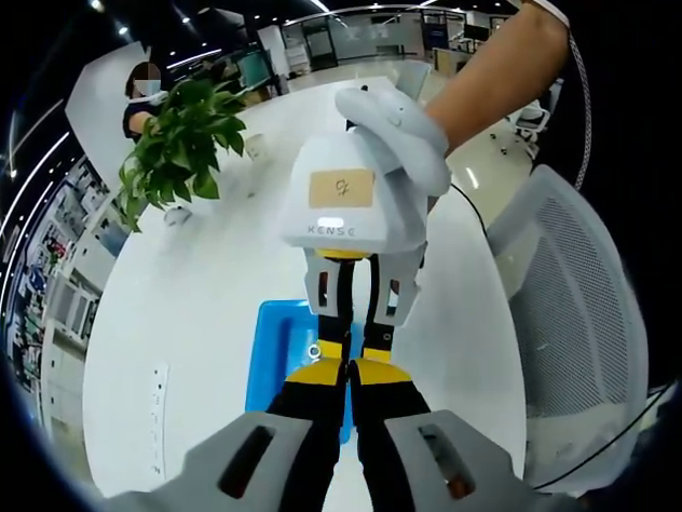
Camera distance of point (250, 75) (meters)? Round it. 1.09 meters.
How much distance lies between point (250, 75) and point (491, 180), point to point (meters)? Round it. 1.91 meters.
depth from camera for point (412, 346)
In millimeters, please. 261 millimeters.
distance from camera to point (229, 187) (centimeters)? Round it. 59 centimeters.
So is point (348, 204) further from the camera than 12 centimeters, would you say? No.
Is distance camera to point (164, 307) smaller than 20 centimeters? No.
